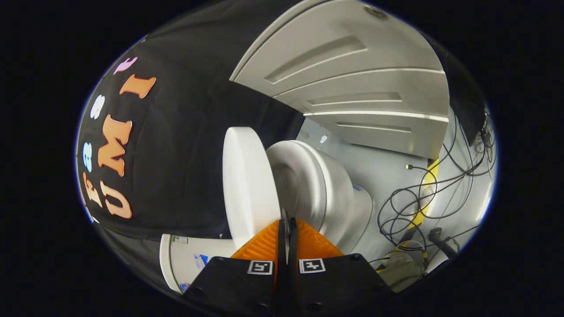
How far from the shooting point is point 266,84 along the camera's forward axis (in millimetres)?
273

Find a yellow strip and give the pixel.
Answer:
[426, 189]

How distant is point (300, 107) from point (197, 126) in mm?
681

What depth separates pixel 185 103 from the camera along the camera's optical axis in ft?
2.151

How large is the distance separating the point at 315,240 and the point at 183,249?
0.518m

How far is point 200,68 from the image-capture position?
1.980 ft

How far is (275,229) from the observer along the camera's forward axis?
0.387 ft

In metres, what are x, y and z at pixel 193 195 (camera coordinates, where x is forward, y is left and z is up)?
(0.883, 0.642, -0.299)

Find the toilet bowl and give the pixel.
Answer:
(318, 184)

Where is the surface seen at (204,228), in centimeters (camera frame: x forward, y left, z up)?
(102.4, 69.8, -70.5)

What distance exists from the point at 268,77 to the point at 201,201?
1056 mm

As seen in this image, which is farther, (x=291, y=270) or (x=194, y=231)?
(x=194, y=231)

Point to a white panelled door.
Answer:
(353, 87)

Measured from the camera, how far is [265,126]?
0.992 metres

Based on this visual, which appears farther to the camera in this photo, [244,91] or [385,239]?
[244,91]

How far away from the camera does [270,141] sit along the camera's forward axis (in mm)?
1068

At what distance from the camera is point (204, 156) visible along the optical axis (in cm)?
84.0

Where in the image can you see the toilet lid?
(249, 184)

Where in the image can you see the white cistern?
(189,259)

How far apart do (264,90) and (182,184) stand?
2.945 feet

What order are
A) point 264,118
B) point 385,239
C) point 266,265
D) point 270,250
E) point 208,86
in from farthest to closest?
point 264,118 → point 208,86 → point 385,239 → point 270,250 → point 266,265

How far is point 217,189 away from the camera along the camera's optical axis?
0.981 metres

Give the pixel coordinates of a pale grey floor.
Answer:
(380, 171)
